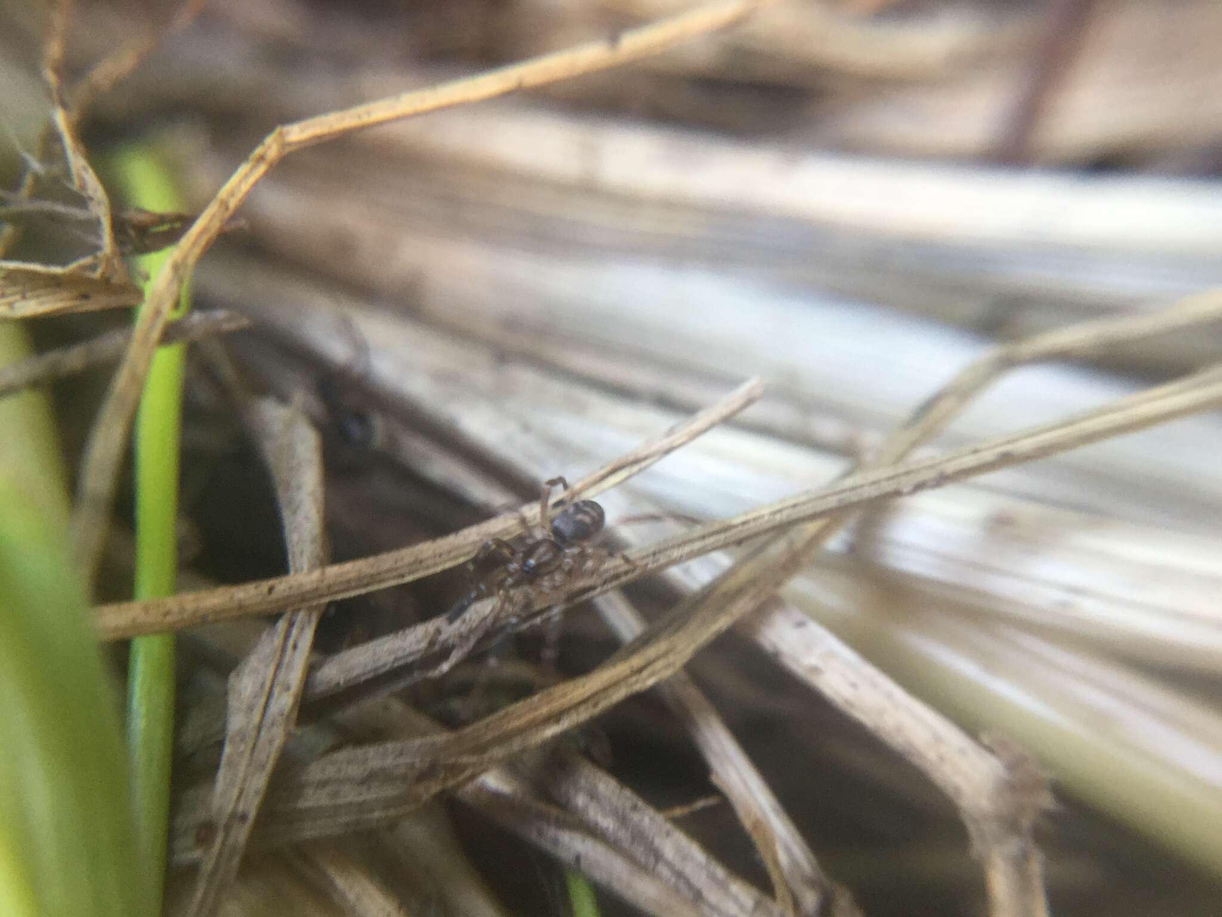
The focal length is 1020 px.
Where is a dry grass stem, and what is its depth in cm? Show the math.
Pixel: (410, 555)
Opposite edges: (107, 633), (761, 389)
Size in pixels = √((761 - 107)² + (633 - 389)²) = 698 px
Physical size ≈ 1.2 cm
Depth = focal length × physical size / size in pixels = 1020 × 1.2 / 698 = 1.8 cm
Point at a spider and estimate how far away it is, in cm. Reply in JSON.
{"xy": [527, 565], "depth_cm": 2.0}
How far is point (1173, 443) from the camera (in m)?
0.025
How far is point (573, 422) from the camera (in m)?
0.025
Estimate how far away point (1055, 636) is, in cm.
2.1
